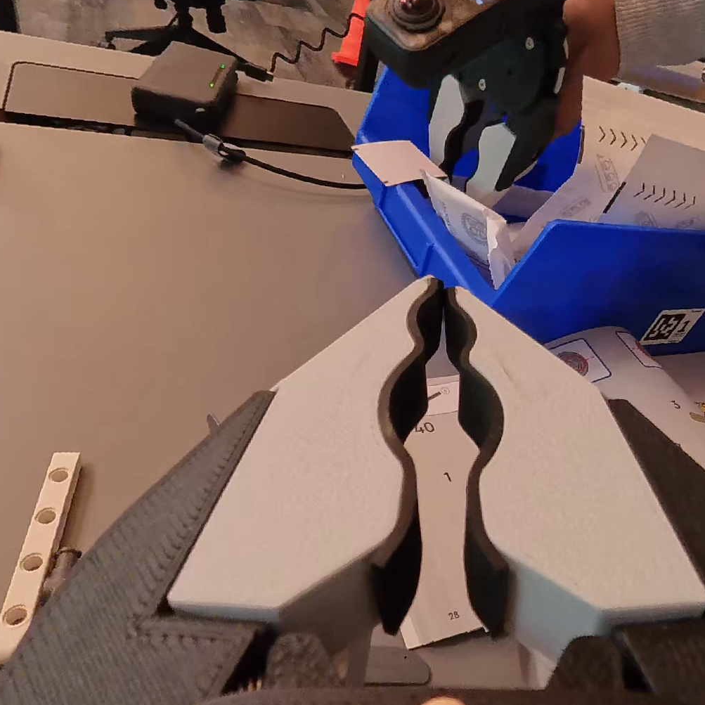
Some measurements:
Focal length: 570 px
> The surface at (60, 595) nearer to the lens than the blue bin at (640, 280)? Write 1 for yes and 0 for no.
1
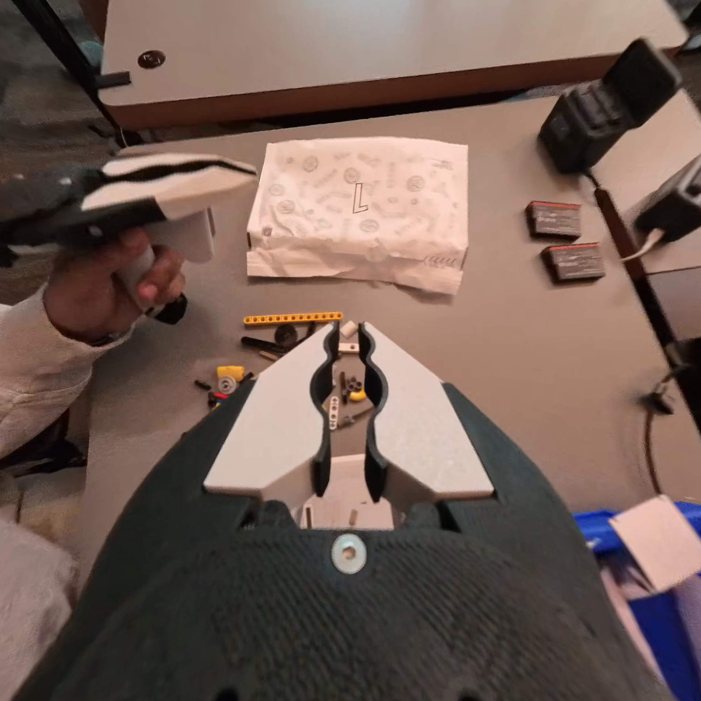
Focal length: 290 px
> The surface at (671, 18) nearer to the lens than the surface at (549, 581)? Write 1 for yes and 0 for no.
0
